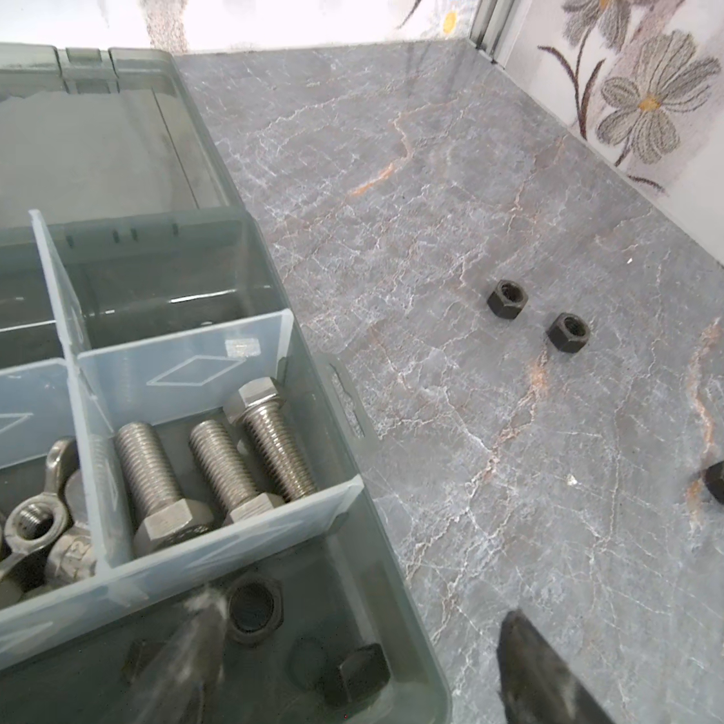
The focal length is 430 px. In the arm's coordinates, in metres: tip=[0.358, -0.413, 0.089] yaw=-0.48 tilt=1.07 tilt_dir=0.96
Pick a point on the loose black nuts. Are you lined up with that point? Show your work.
Loose black nuts: at (567, 330)
Spot straight below the gripper: (308, 656)
Error right in the image ≈ 0.152 m
Error up in the image ≈ 0.165 m
Image right, in the arm's axes = (cos(yaw), sin(yaw)) = (cos(-0.48), sin(-0.48)) = (0.887, -0.462)
Image up, in the arm's axes = (-sin(yaw), cos(yaw)) = (0.462, 0.887)
Move = error right · image right + error up · image up = 0.152 · (0.887, -0.462) + 0.165 · (0.462, 0.887) = (0.211, 0.076) m
Goal = tip + move = (0.358, -0.413) + (0.211, 0.076) = (0.569, -0.337) m
Distance to move = √(0.211² + 0.076²) = 0.224 m
Lined up (within 0.02 m)? 0.224 ≥ 0.02, so no
